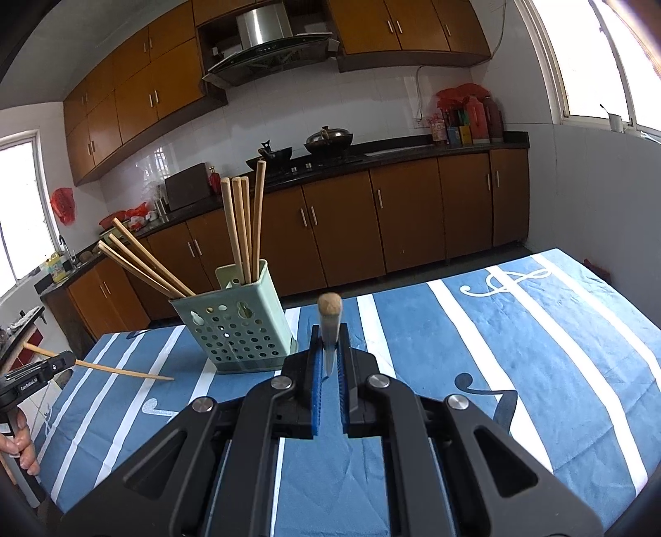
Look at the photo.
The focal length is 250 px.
How far off is the holder located at 236,326 from pixel 369,60 in feet? Answer in a sentence.
The vector from pixel 369,60 to the holder located at 236,326 has a length of 6.1 ft.
Would you say the holder located at 236,326 lies more than 0.74 ft from where the camera is? (yes/no)
Yes.
Depth to pixel 369,60, please. Measure in feet. Answer in a sentence.
The z-distance from the camera to pixel 369,60 is 4.3 ft.
At what distance from the camera does pixel 283,117 appear in feet? Answer in a sentence.
The image puts pixel 283,117 at a depth of 5.4 ft.
Are the camera and pixel 378,172 separated by more than 2 ft? (yes/no)
Yes.
For this image, is the camera closer to pixel 169,178 or not, when compared with pixel 319,178? (yes/no)
No.
